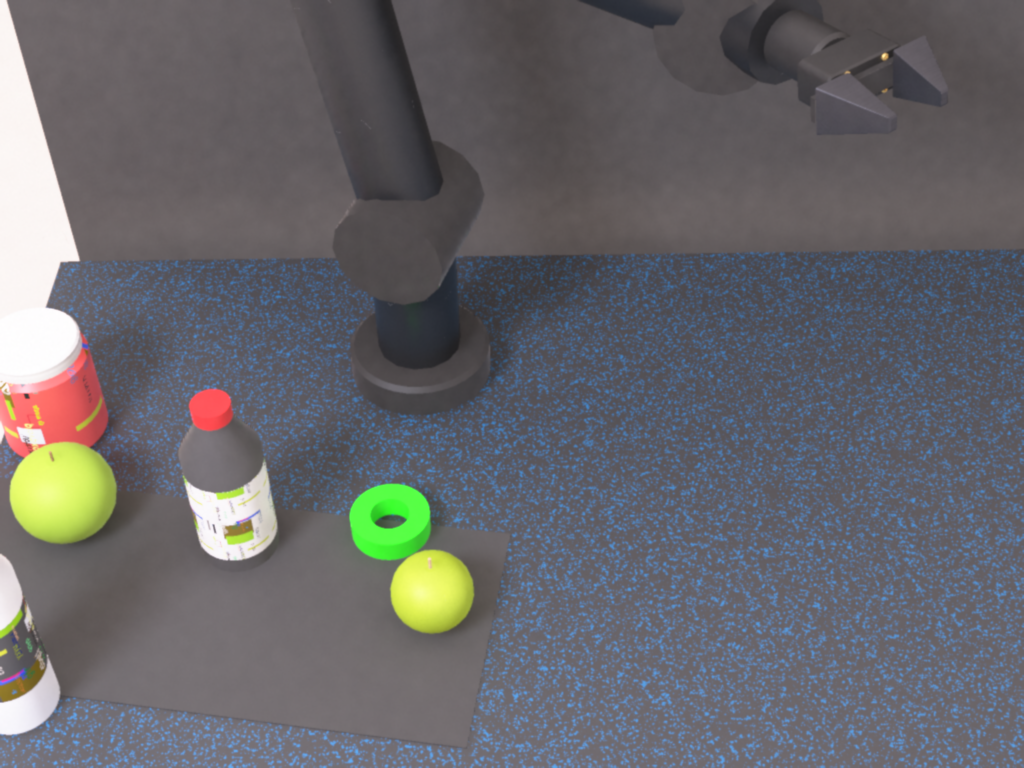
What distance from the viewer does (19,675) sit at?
42.11 inches

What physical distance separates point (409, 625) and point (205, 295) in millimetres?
461

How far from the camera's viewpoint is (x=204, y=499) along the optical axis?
3.783 feet

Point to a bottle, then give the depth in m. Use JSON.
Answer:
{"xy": [228, 485], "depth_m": 1.141}

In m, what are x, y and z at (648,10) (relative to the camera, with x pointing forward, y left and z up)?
(1.136, -0.102, 0.280)

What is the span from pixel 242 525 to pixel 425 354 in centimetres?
23.6

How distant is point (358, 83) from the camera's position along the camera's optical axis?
1132 mm

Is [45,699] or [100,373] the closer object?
[45,699]

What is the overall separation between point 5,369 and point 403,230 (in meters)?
0.344

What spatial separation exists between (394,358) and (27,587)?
35.7 cm

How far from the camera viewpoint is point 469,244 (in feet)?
5.179

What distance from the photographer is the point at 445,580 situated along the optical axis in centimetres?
113.2

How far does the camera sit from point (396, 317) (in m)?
1.288

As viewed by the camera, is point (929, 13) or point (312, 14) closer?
point (312, 14)

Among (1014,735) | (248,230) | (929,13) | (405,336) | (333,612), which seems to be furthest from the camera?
(248,230)

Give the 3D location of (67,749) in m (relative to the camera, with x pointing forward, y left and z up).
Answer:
(1.100, 0.322, -0.265)

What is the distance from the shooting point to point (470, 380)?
4.355 ft

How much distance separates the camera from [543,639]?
116.2 cm
